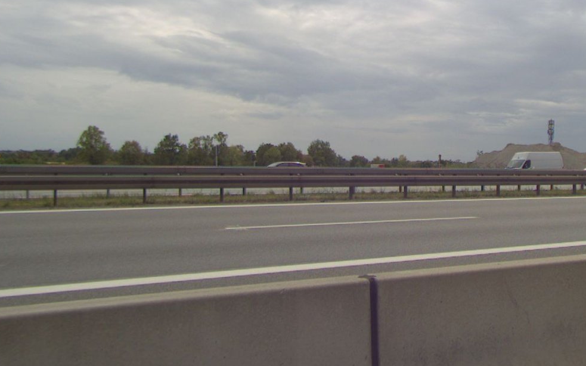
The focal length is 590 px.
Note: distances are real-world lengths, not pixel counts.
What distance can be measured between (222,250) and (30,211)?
580 centimetres

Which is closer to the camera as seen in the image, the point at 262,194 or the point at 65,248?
the point at 65,248

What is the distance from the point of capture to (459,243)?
9051 mm

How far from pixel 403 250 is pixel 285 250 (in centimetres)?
170

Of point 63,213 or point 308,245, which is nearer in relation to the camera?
point 308,245

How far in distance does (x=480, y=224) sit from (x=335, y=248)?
402cm

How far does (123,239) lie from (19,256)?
1.59 m

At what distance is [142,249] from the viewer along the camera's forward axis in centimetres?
844

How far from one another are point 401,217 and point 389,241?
130 inches

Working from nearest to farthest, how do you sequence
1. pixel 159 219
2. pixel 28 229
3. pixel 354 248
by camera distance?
pixel 354 248
pixel 28 229
pixel 159 219

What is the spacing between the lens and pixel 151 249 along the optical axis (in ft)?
27.7

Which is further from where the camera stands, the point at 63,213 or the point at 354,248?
the point at 63,213

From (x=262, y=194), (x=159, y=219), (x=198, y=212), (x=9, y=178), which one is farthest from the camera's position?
(x=262, y=194)

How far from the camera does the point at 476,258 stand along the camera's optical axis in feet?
25.6

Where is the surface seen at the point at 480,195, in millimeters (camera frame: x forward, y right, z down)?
(17966, 5914, 400)

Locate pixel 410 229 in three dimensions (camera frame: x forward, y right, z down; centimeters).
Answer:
(1071, 218, 83)

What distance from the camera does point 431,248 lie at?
860 centimetres

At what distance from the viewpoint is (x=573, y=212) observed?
13.5m

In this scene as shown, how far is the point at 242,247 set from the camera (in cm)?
871

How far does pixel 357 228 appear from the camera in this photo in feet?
34.5

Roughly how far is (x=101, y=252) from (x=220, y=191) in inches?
425

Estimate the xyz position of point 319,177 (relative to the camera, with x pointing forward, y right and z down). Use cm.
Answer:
(1728, 81, -17)

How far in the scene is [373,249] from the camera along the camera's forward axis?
28.3 feet
